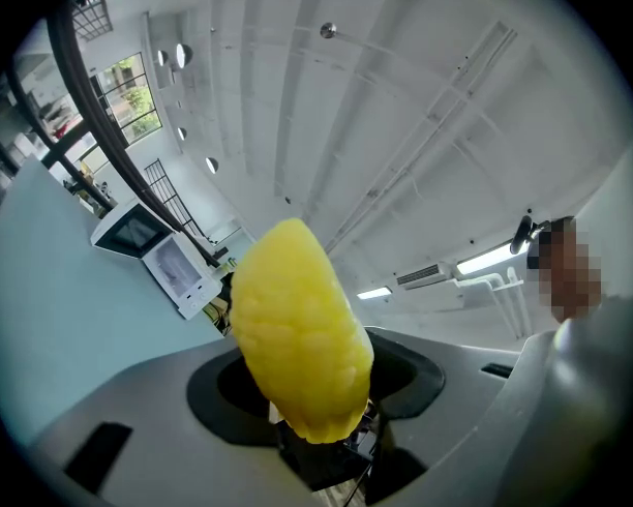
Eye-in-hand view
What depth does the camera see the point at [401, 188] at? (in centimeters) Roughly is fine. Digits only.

200

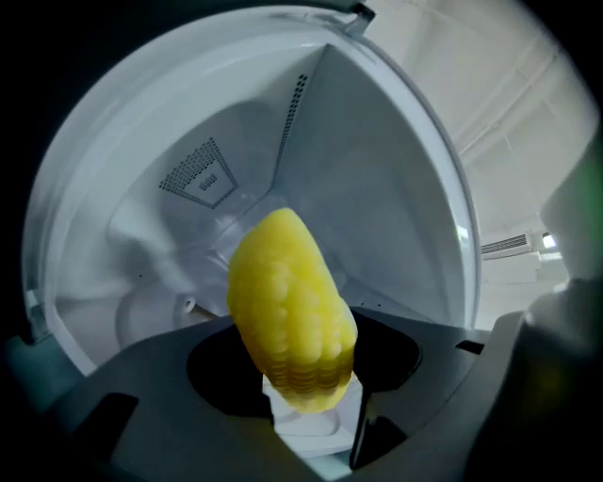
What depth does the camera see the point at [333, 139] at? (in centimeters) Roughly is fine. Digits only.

11

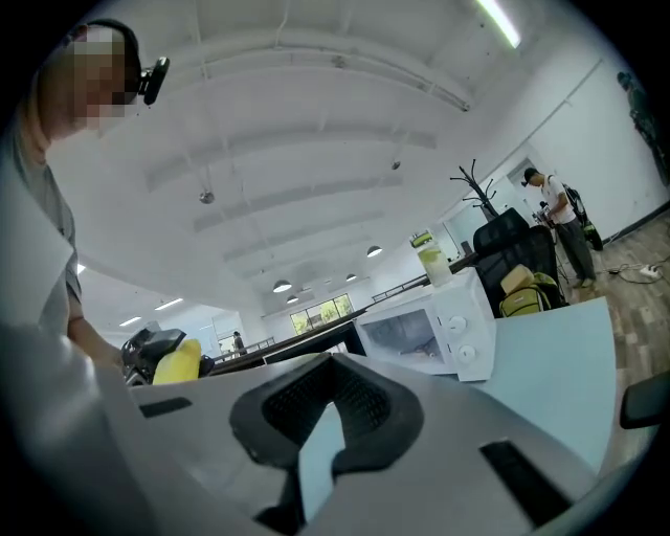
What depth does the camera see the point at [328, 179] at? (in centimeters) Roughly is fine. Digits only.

323

